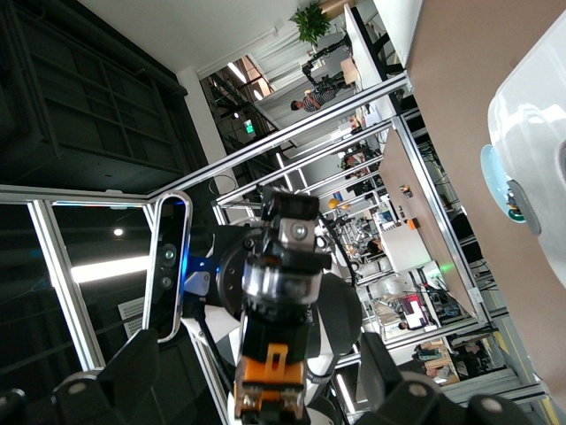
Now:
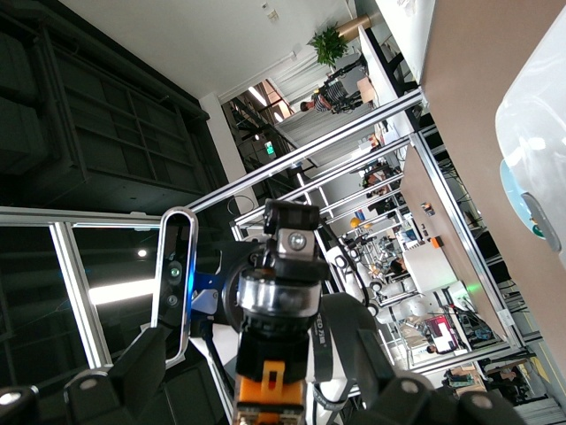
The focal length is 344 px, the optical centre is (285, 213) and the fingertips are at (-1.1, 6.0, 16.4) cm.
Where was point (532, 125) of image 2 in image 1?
[524, 117]
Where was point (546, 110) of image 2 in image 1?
[539, 104]
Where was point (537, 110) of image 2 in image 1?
[530, 103]
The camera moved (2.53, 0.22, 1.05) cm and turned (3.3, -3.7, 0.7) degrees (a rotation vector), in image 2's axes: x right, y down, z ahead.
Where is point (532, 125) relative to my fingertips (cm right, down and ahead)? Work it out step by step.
Same point in image 1: (524, 117)
Lens distortion: small
Corrected for the turn = (524, 117) rotated by (-3.3, 3.7, -0.7) degrees = (553, 131)
Parallax in x = 553 − 532 = 21 px
Pixels from centre = 553 − 285 = 268 px
Depth = (focal length × move right − pixels from centre × move ahead) ÷ parallax = (344 × 2.53 − 268 × 1.05) ÷ 21 = (870.32 − 281.4) ÷ 21 = 588.92 ÷ 21 = 28.0 cm
Right of the camera ≈ 20.5 cm
Down from the camera ≈ -7.3 cm
From the fingertips = (right, down, depth) − fingertips = (20.5, -7.3, 28.0) − (-1.1, 6.0, 16.4) = (21.6, -13.3, 11.6) cm
Between the fingers? no
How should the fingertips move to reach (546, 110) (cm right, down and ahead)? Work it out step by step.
Same point in image 1: (539, 104)
Lens distortion: small
Corrected for the turn = (539, 104) rotated by (-3.3, 3.7, -0.7) degrees = (569, 117)
Parallax in x = 569 − 546 = 23 px
Pixels from centre = 569 − 285 = 284 px
Depth = (focal length × move right − pixels from centre × move ahead) ÷ parallax = (344 × 2.53 − 284 × 1.05) ÷ 23 = (870.32 − 298.2) ÷ 23 = 572.12 ÷ 23 = 24.9 cm
Right of the camera ≈ 19.2 cm
Down from the camera ≈ -7.6 cm
From the fingertips = (right, down, depth) − fingertips = (19.2, -7.6, 24.9) − (-1.1, 6.0, 16.4) = (20.3, -13.6, 8.5) cm
Between the fingers? no
